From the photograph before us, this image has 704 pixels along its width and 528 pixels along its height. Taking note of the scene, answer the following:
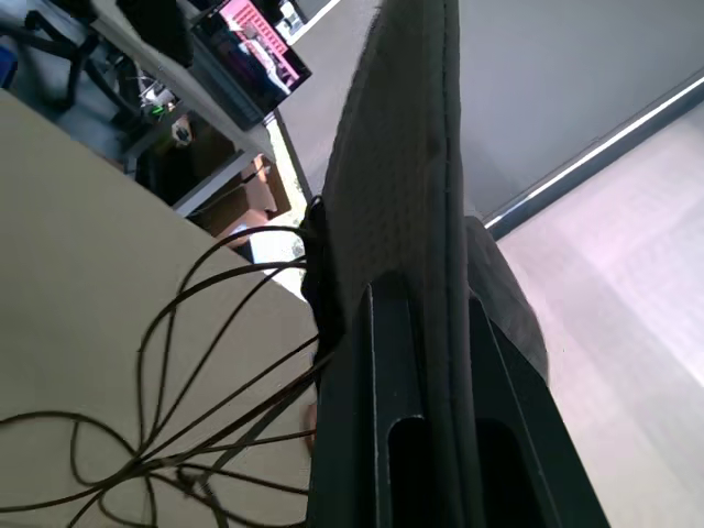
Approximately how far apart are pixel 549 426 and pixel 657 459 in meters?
0.78

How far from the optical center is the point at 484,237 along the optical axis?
0.582ft

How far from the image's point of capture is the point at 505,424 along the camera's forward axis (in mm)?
62

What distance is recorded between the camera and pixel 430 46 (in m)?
0.08

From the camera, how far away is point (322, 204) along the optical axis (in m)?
0.17

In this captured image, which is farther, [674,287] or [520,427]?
[674,287]

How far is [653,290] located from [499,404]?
0.86 metres

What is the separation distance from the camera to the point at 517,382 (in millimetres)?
68

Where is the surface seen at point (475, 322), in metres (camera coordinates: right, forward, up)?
(0.021, 0.072, -0.010)

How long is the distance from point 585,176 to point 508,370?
0.97 m

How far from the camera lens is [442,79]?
0.08 metres

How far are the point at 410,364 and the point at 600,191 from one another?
0.95 m

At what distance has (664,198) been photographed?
799mm

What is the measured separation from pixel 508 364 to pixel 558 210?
93.1 cm

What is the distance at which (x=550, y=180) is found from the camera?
914 millimetres

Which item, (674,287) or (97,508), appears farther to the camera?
(674,287)

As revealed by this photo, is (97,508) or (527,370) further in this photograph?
(97,508)

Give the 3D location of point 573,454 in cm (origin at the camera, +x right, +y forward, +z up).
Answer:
(3.2, 6.1, -2.7)

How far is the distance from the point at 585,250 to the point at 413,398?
89.8cm

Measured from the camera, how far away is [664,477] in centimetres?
63.2

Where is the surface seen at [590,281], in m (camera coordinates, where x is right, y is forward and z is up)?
(0.459, 0.813, -0.033)

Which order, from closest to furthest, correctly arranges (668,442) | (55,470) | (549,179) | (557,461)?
(557,461) → (55,470) → (668,442) → (549,179)

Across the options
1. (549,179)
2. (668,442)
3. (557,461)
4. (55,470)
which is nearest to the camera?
(557,461)
